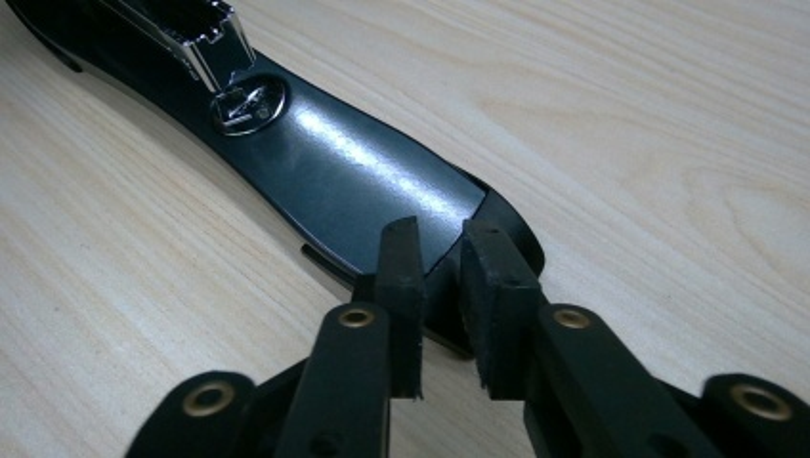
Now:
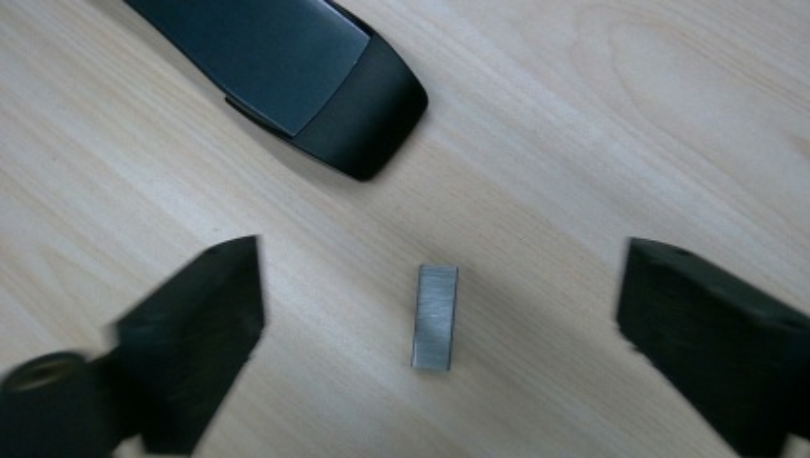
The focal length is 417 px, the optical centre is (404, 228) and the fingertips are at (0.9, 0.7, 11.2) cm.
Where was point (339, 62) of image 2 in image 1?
[451, 216]
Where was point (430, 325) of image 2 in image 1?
out of view
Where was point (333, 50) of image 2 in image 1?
[444, 204]
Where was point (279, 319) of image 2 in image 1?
out of view
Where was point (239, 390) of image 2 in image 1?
out of view
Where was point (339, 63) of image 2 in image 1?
[452, 218]
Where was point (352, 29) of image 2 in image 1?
[465, 184]
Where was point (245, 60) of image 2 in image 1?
[338, 205]
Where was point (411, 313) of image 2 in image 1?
out of view
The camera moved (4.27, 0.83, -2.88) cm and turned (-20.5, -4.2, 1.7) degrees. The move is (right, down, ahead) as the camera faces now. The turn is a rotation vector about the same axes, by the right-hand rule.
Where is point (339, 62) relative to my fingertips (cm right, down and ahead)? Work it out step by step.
Same point in image 1: (451, 216)
Lens distortion: small
With the camera's turn undone = (451, 216) rotated by (20.5, 4.2, -1.7) degrees = (485, 55)
Shift in x = 485 - 339 = 146 px
Pixels from centre = 485 - 404 = 81 px
Depth = (focal length · move right - pixels from centre · move ahead) / shift = (417 · 4.27 - 81 · (-2.88)) / 146 = (1780.59 - (-233.28)) / 146 = 2013.87 / 146 = 13.8 cm
Right of the camera = (x - centre x) · depth / focal length = (339 - 404) · 13.8 / 417 = -2.2 cm
Down from the camera = (y - centre y) · depth / focal length = (62 - 228) · 13.8 / 417 = -5.5 cm
From the fingertips = (right, down, depth) - fingertips = (-2.2, -5.5, 13.8) - (0.9, 0.7, 11.2) = (-3.1, -6.2, 2.6) cm
Would closing now pinch that exact spot? no
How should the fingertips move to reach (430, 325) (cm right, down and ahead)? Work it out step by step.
Same point in image 1: out of view, so can't triangulate
Depth ≈ 13.6 cm
Right of the camera = (x - centre x) · depth / focal length = (430 - 404) · 13.6 / 417 = 0.8 cm
Down from the camera = (y - centre y) · depth / focal length = (325 - 228) · 13.6 / 417 = 3.2 cm
From the fingertips = (right, down, depth) - fingertips = (0.8, 3.2, 13.6) - (0.9, 0.7, 11.2) = (-0.1, 2.5, 2.4) cm
Would closing now pinch that exact spot? no
